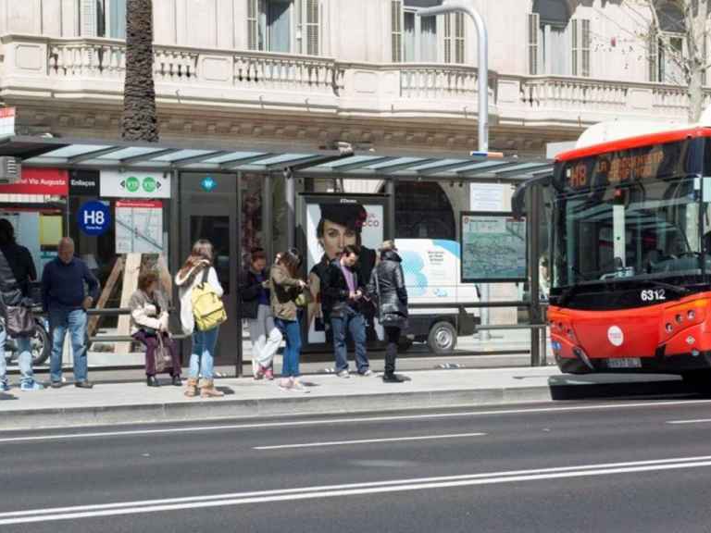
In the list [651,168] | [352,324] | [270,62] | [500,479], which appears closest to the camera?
[500,479]

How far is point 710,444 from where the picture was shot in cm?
1283

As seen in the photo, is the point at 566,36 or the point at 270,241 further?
the point at 566,36

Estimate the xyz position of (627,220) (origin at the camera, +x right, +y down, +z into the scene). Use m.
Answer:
(3.08, -0.52, 18.36)

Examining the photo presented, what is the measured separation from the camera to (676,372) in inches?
723

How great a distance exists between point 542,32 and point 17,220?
2215cm

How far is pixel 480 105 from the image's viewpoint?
26938 millimetres

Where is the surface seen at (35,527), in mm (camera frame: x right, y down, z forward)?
(-1744, 1426, 8917)

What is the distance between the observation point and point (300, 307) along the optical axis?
2043 centimetres

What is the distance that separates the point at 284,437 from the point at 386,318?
601 cm

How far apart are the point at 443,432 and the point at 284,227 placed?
328 inches

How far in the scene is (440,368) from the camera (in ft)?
75.8

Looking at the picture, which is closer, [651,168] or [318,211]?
[651,168]

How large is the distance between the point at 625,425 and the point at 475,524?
6.41 metres

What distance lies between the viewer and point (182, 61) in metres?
33.5

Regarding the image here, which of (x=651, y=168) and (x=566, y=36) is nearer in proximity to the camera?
(x=651, y=168)

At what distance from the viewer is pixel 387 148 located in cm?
3693

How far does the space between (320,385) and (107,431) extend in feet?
15.5

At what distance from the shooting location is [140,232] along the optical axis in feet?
68.7

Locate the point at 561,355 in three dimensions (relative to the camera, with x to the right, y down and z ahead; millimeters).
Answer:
(2446, 1061, 19254)

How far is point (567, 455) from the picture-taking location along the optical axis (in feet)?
40.3

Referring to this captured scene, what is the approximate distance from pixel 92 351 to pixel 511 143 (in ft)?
63.5

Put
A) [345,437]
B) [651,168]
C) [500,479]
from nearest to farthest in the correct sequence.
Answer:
[500,479], [345,437], [651,168]
